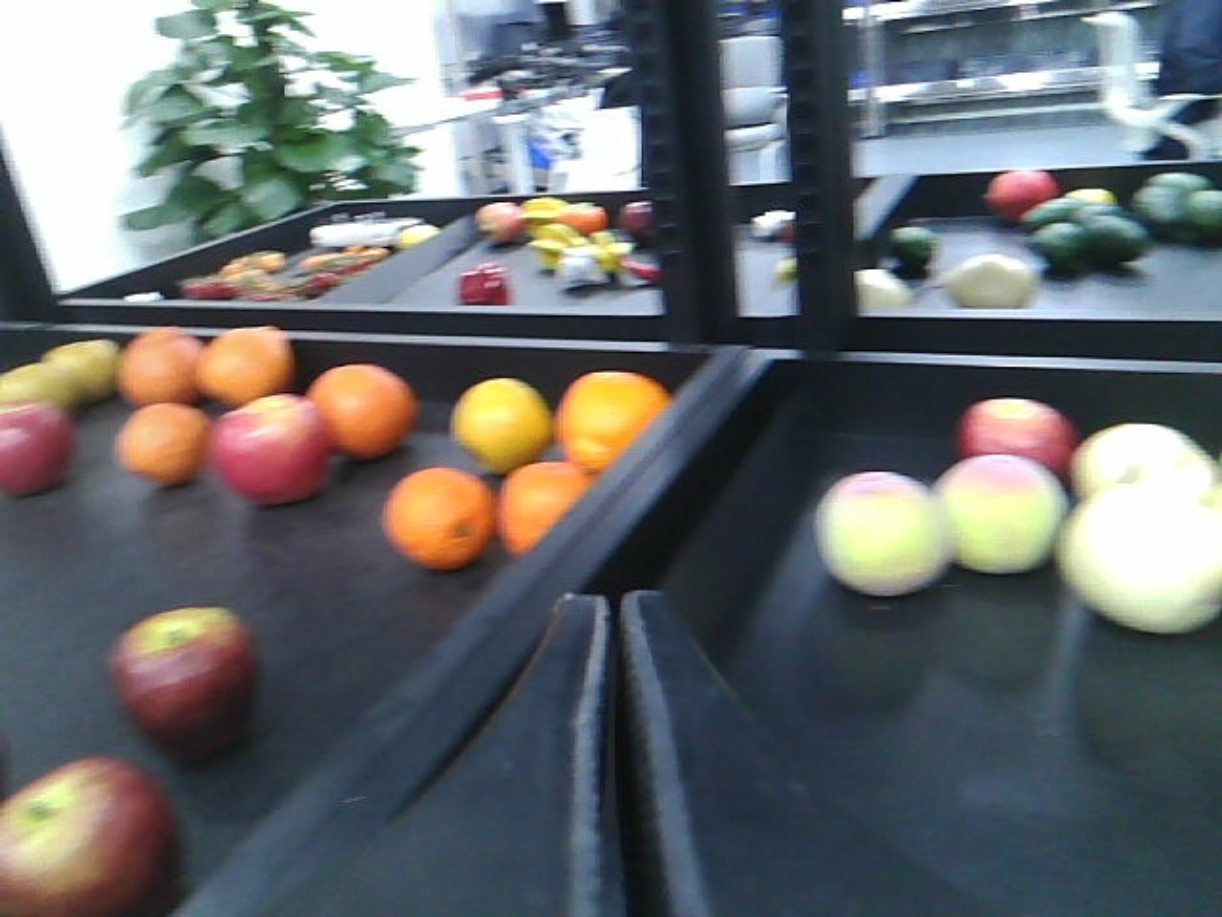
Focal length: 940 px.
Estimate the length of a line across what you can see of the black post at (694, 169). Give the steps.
Real span ≈ 7.9 cm
Edges: (643, 173), (725, 167)
Span in the image = √((725 - 643)² + (173 - 167)²) = 82 px
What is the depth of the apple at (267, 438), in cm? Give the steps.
Real span ≈ 9.7 cm
Edges: (259, 397), (281, 504)
Span in the image = √((281 - 259)² + (504 - 397)²) = 109 px
Depth = focal length × real span / span in the image = 940 × 9.7 / 109 = 83.7 cm
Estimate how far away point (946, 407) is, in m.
0.79
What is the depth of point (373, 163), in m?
2.75
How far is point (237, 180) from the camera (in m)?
2.82
